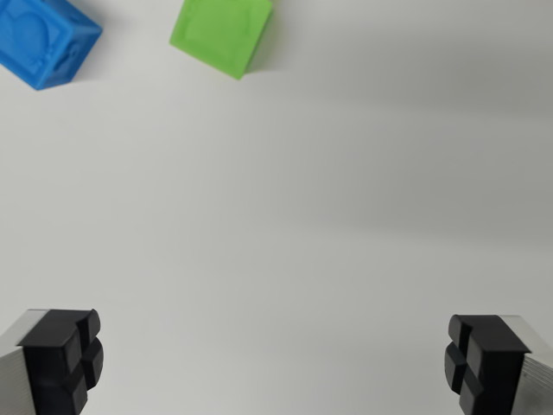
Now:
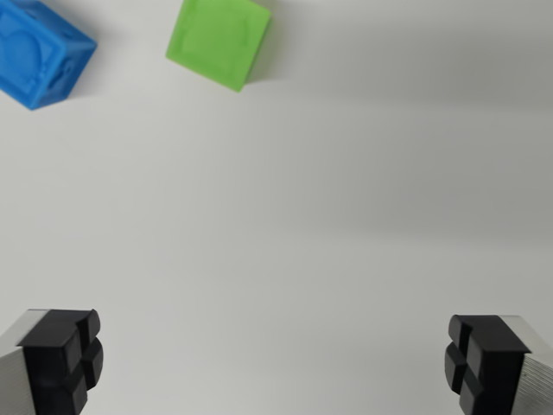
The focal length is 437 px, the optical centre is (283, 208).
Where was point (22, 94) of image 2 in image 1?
[29, 75]
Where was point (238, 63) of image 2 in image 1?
[239, 52]
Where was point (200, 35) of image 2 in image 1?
[203, 23]
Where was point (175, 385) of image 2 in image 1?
[167, 367]
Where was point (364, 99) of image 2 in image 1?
[360, 93]
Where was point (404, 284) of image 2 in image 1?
[393, 276]
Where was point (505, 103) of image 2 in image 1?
[496, 102]
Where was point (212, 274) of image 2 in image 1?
[207, 259]
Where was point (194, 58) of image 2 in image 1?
[197, 45]
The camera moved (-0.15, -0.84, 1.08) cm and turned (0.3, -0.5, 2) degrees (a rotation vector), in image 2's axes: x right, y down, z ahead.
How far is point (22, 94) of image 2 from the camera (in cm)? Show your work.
Same point in image 1: (29, 75)
Lens distortion: small
Without the rotation = (29, 75) rotated by (-0.3, 0.5, -2) degrees = (30, 87)
Disparity in x = 30 − 22 = 8 px, too small to triangulate
Depth by eye ≈ 29.8 cm
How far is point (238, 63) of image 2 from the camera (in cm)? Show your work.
Same point in image 1: (239, 52)
Lens distortion: small
Without the rotation = (239, 52) rotated by (-0.3, 0.5, -2) degrees = (238, 56)
Disparity in y = 56 − 63 = -7 px, too small to triangulate
Depth by eye ≈ 29.1 cm
